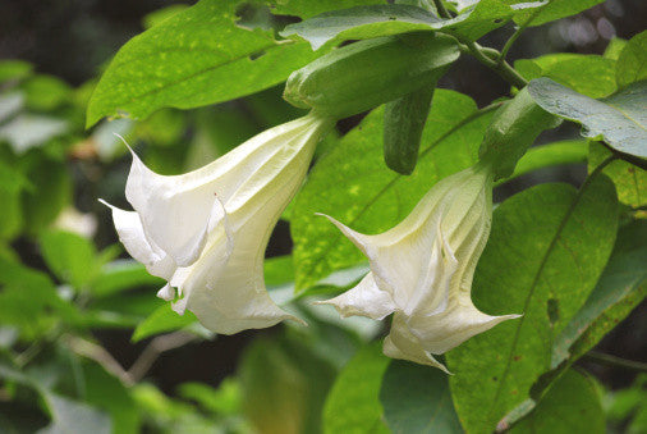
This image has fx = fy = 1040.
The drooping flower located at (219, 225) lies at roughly 0.544 metres from the camera.
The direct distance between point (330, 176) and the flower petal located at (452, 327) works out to 0.204 metres.
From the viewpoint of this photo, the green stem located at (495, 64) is 0.621 metres away.
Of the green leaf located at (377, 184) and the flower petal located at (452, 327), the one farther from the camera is the green leaf.
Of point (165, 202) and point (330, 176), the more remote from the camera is point (330, 176).
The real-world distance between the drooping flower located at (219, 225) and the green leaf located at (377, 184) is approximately 0.176 metres.
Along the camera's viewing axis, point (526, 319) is 0.654 metres out.
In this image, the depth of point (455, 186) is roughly 0.572 metres.
